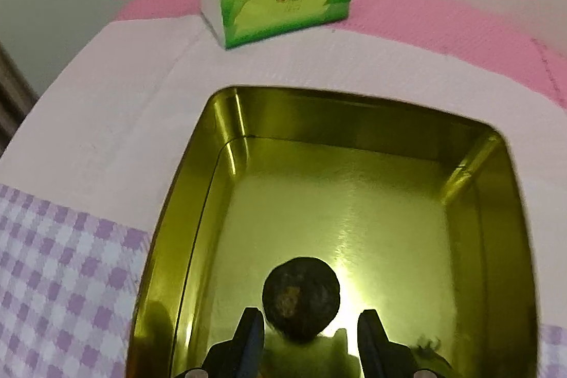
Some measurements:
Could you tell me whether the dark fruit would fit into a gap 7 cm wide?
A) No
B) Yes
B
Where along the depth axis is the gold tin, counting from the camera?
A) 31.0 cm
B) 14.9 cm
B
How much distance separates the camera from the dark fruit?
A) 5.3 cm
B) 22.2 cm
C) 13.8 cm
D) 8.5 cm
C
